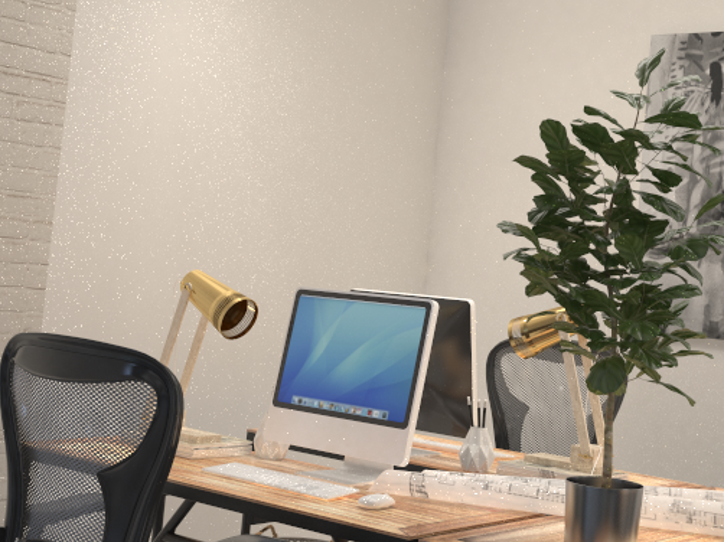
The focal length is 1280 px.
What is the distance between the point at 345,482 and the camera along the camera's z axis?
10.8ft

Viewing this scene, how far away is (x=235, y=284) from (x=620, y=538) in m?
2.57

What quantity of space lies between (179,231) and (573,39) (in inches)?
73.4

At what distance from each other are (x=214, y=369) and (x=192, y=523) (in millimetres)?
563

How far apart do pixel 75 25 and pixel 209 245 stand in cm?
96

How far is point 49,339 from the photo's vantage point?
2.76 meters

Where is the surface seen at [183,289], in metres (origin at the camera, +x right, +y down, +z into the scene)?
(-0.49, 0.05, 3.63)

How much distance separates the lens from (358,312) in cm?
337

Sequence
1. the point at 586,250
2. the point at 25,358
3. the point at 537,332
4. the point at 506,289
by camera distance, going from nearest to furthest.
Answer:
1. the point at 586,250
2. the point at 25,358
3. the point at 537,332
4. the point at 506,289

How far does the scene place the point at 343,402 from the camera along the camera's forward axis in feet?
10.9

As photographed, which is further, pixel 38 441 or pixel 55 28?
pixel 55 28

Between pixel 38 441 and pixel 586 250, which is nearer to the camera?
pixel 586 250

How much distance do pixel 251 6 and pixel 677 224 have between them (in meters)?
1.84

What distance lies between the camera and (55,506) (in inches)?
109

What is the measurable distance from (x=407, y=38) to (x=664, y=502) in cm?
306

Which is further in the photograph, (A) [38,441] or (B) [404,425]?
(B) [404,425]

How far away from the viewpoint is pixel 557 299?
2532 millimetres

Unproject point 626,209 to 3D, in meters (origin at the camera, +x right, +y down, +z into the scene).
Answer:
(0.54, -0.12, 2.58)

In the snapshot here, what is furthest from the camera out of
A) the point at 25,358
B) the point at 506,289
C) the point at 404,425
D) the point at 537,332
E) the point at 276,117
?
the point at 506,289

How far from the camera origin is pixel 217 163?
4774mm

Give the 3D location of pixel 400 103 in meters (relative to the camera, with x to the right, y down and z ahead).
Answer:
(0.17, -0.73, 5.54)

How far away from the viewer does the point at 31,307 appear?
423 cm

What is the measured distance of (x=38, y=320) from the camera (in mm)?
4255
